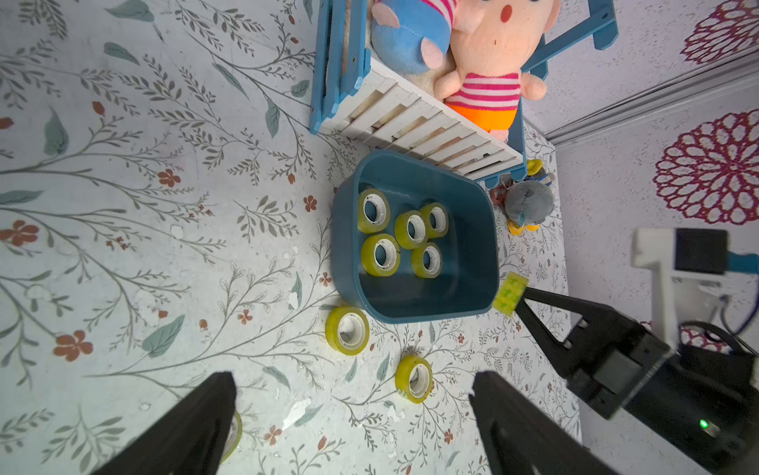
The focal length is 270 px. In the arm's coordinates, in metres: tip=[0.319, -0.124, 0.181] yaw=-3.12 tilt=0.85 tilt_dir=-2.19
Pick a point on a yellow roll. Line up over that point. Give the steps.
Yellow roll: at (346, 329)
Going straight down, the gripper lands at: (249, 325)
Offset right in the image ≈ 0.102 m
Offset up in the image ≈ -0.011 m
Image right, in the arm's axes = (cos(yaw), sin(yaw)) = (cos(-3.12), sin(-3.12)) = (-1.000, -0.022)
Image up, in the arm's axes = (-sin(yaw), cos(yaw)) = (0.022, -1.000)
Move = offset right · image right + offset up · image up = 0.102 · (-1.000, -0.022) + (-0.011) · (0.022, -1.000) = (-0.102, 0.009) m
New position = tip + move = (0.319, -0.124) + (-0.102, 0.009) = (0.217, -0.115) m
Length of the move = √((-0.102)² + 0.009²) = 0.102 m
Lined up before moving (within 0.02 m)? 0.102 ≥ 0.02, so no
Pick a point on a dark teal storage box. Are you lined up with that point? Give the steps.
Dark teal storage box: at (401, 297)
Going straight down, the gripper lands at: (249, 325)
Offset right in the image ≈ 0.189 m
Offset up in the image ≈ 0.018 m
Image right, in the arm's axes = (cos(yaw), sin(yaw)) = (cos(-3.12), sin(-3.12)) = (-1.000, -0.022)
Image up, in the arm's axes = (-sin(yaw), cos(yaw)) = (0.022, -1.000)
Move = offset right · image right + offset up · image up = 0.189 · (-1.000, -0.022) + 0.018 · (0.022, -1.000) = (-0.189, -0.022) m
New position = tip + move = (0.319, -0.124) + (-0.189, -0.022) = (0.130, -0.146) m
Length of the move = √((-0.189)² + (-0.022)²) = 0.190 m
Lined up (within 0.02 m)? 0.190 ≥ 0.02, so no
